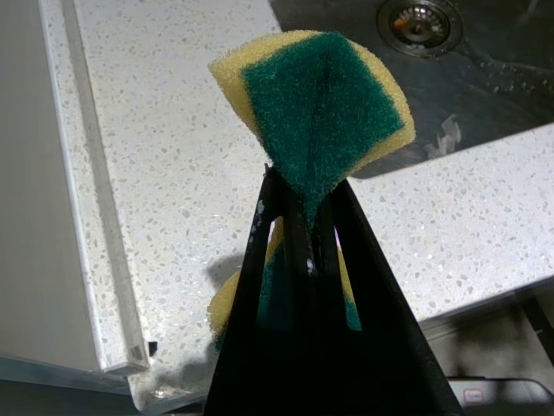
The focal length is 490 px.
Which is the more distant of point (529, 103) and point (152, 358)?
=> Point (529, 103).
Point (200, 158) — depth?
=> Roughly 30.7 centimetres.
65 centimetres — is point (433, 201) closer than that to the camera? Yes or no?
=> Yes.
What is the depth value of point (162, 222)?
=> Roughly 28.8 centimetres.
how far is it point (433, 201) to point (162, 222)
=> Roughly 16.3 centimetres.
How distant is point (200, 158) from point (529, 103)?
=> Roughly 46.8 centimetres.
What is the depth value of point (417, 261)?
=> Roughly 28.0 centimetres.
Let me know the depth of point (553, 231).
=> Roughly 29.0 centimetres.
